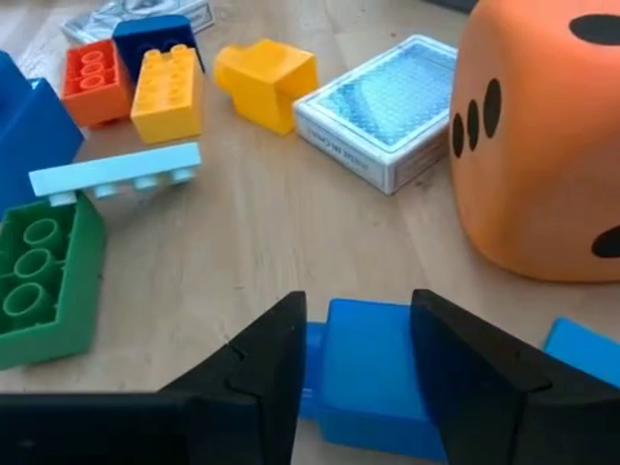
Input: If motion from the green brick at x=32, y=322's position to the yellow brick at x=265, y=71's position continued one more equal step, would it end up to the left or right of the yellow brick at x=265, y=71?
Output: Right.
Input: Which is horizontally closer to the right edge of the image, the small blue brick at x=578, y=346 or the yellow brick at x=265, y=71?
Output: The small blue brick.
Input: For someone standing in front of the camera and facing it, is the green brick at x=32, y=322 to their right or left?
Output: Right.
Input: If the two were slid sideways, each keeping its distance from the camera, until they overlapped in the picture, which of the small blue brick at x=578, y=346 or the yellow brick at x=265, y=71 would be partly hidden?
Output: The yellow brick.
Input: Which way must the camera pan, right or left, for the small blue brick at x=578, y=346 to arrive at the middle of the frame?
Output: Right.
